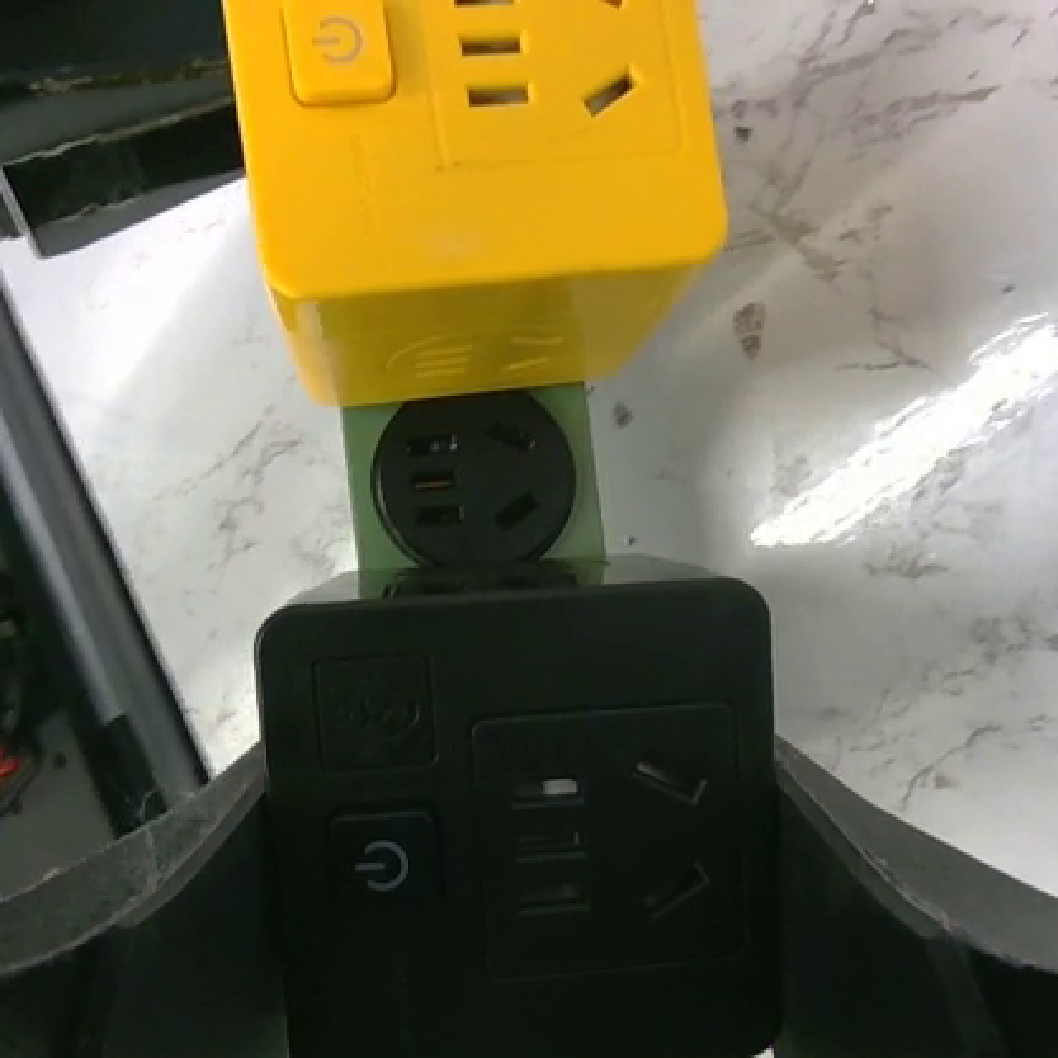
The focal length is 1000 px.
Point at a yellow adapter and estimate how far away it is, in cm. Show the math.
Position in the image: (485, 176)
Endpoints: (252, 207), (716, 155)
Size in pixels = sqrt((716 - 252)^2 + (207 - 155)^2) = 467 px
Real size ≈ 5.1 cm
Distance = focal length * real size / size in pixels = 1000 * 5.1 / 467 = 10.9 cm
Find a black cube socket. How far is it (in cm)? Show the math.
Position in the image: (526, 762)
Endpoints: (275, 842), (773, 805)
Size in pixels = sqrt((773 - 275)^2 + (842 - 805)^2) = 499 px
Real size ≈ 5.7 cm
Distance = focal length * real size / size in pixels = 1000 * 5.7 / 499 = 11.4 cm
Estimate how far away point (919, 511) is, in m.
0.183
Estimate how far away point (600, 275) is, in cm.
11.0
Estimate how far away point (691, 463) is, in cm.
20.9
